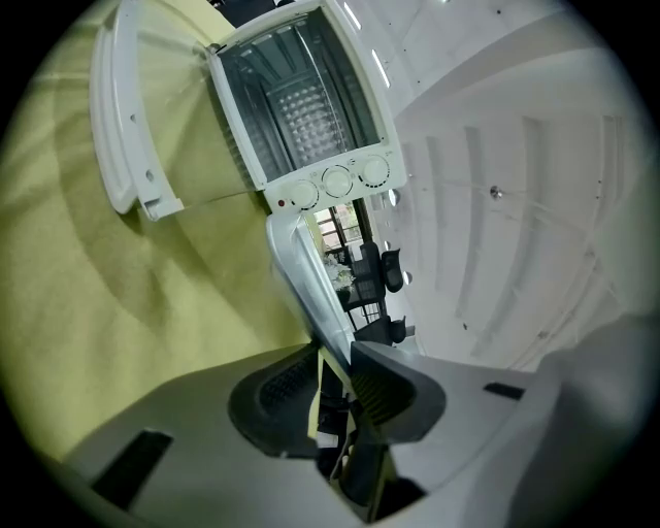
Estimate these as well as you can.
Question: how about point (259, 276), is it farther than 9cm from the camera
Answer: yes

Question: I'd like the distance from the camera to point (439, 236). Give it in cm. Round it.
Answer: 394cm

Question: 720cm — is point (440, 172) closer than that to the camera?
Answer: yes

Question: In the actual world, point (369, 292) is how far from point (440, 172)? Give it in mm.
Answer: 3868mm

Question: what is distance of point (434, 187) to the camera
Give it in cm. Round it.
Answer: 341cm

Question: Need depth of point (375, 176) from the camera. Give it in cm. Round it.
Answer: 23cm

